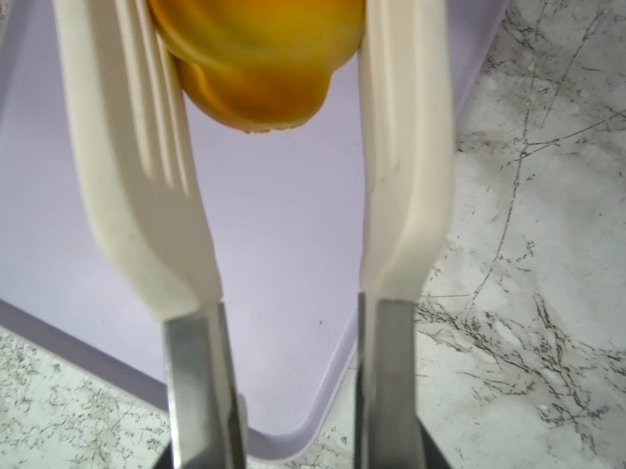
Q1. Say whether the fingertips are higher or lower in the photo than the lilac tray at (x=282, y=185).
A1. lower

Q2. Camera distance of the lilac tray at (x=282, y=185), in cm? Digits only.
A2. 22.6

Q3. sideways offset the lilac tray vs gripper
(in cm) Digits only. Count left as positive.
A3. 1.7

